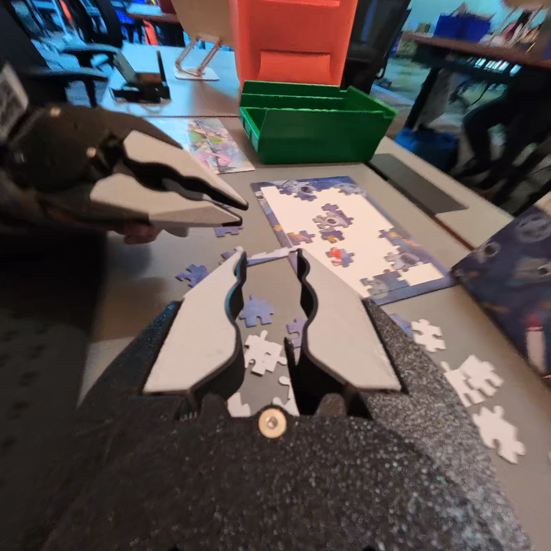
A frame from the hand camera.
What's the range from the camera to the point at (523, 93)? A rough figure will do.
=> 155 cm
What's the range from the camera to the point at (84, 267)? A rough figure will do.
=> 25 cm
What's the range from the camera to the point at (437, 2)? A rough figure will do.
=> 340 cm
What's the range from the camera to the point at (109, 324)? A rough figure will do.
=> 23 cm
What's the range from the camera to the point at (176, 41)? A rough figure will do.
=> 213 cm
